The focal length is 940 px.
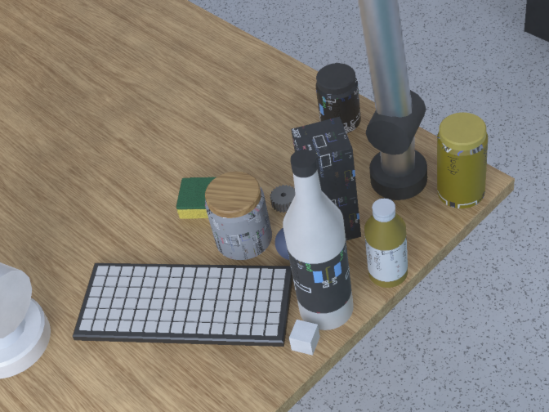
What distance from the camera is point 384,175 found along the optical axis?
1.413 m

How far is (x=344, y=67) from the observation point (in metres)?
1.482

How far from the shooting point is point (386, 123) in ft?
4.306

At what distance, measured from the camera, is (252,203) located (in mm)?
1311

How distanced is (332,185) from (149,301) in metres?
0.310

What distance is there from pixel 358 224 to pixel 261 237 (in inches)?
5.61

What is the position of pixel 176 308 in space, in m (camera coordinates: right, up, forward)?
(-0.138, -0.144, 1.323)

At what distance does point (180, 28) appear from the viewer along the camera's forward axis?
1773 mm

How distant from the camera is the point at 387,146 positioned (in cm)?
134.7

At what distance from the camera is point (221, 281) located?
52.92 inches

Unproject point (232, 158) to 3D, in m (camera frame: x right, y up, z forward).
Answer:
(-0.068, 0.078, 1.529)

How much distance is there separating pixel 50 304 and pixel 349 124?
543 mm

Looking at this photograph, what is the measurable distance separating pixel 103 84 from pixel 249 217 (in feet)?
1.709

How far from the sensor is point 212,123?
1.589m

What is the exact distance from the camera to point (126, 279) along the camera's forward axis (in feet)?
4.496

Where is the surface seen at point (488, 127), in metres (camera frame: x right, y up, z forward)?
(0.605, 0.223, 2.643)

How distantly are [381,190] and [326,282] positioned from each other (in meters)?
0.261

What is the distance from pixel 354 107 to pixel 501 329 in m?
0.933
